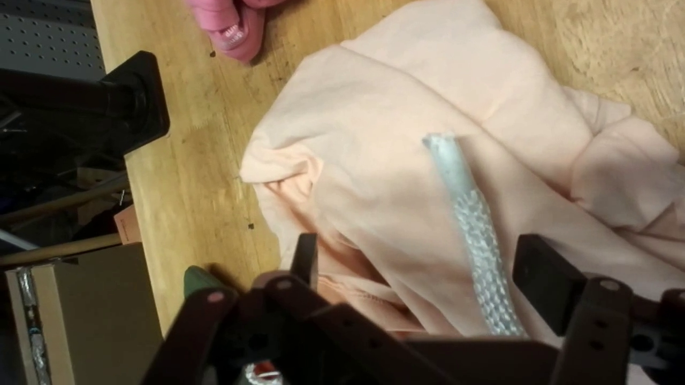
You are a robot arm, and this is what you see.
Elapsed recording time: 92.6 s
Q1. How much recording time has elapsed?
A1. 92.6 s

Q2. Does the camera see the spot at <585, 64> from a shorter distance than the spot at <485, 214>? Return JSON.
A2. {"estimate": false}

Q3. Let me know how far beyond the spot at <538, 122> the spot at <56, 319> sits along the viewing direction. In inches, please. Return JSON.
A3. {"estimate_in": 19.7}

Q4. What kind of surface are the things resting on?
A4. A light wooden tabletop

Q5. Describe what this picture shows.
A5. A robot gripper reaches over a crumpled peach cloth with a whitish braided cord lying on it, with a pink object nearby and a cardboard box off to the side.

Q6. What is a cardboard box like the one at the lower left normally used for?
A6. It is normally used for storing or shipping things.

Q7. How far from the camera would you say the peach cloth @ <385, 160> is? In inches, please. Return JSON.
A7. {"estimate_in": 7.3}

